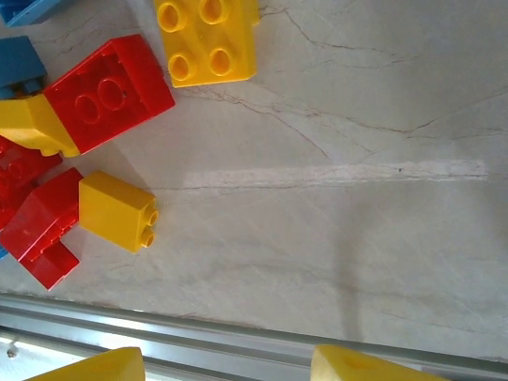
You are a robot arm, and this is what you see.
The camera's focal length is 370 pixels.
With image x growing to the right, if the target is the small yellow brick seen at (116, 211) and the gripper is at the yellow four-stud brick seen at (206, 38), is the error (target x minus gripper x) negative or positive?
(A) positive
(B) negative
Answer:
B
Which of the gripper's sides, right or left, faces the small yellow brick seen at (116, 211) from the wrist camera's view?
(A) left
(B) right
Answer:
A
Assuming the yellow four-stud brick seen at (206, 38) and the small yellow brick seen at (116, 211) were identical in real size, which would cover fewer pixels, the small yellow brick seen at (116, 211) or the yellow four-stud brick seen at (206, 38)?
(A) the small yellow brick
(B) the yellow four-stud brick
Answer:
A
Sorting objects by depth in ascending order, with depth measured from the camera, which comes first, the small yellow brick seen at (116, 211) or the yellow four-stud brick seen at (206, 38)?
(A) the yellow four-stud brick
(B) the small yellow brick
Answer:
A
